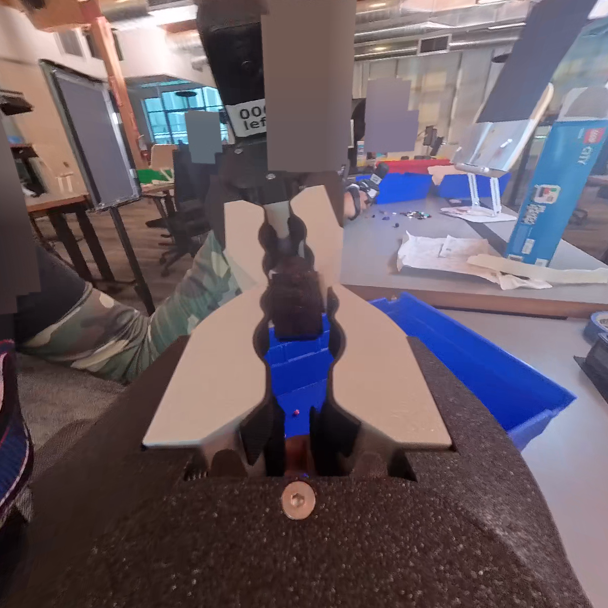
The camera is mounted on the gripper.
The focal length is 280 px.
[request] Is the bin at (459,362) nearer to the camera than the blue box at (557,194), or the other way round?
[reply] the bin
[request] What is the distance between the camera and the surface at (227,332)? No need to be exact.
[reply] 10 cm
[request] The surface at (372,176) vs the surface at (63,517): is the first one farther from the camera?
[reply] yes
